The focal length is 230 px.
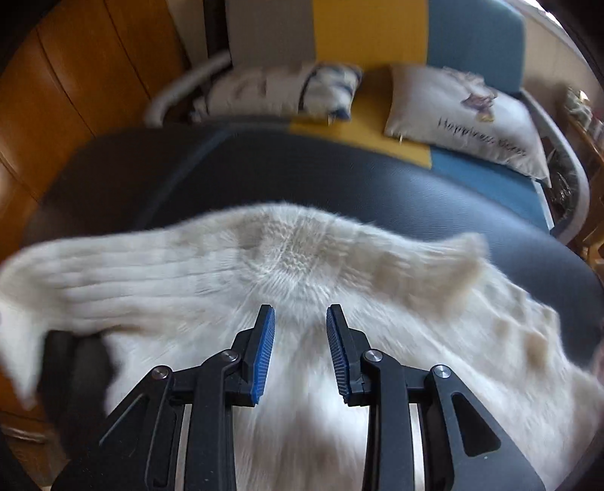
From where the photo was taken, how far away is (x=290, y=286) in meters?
0.14

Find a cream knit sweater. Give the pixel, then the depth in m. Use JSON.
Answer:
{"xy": [302, 257], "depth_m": 0.146}

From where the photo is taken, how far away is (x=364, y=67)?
573mm

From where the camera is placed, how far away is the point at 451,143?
1.442 ft

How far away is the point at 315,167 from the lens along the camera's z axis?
0.693ft

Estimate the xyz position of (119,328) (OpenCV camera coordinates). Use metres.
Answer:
(-0.138, 0.058, 0.134)

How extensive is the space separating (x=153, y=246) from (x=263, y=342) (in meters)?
0.14

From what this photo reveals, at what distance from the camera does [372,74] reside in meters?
0.58

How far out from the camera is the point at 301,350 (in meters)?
0.12

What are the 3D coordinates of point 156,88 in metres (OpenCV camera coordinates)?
(-0.806, -0.932, 0.889)

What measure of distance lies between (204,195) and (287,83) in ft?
1.63

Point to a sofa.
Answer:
(472, 38)

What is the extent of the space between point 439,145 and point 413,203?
0.44 metres

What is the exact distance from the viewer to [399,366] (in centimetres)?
6.7

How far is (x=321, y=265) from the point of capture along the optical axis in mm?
143

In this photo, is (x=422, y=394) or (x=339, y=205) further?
(x=339, y=205)

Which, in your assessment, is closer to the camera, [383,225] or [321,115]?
[383,225]

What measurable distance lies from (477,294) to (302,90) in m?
0.60

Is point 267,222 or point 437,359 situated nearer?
point 437,359
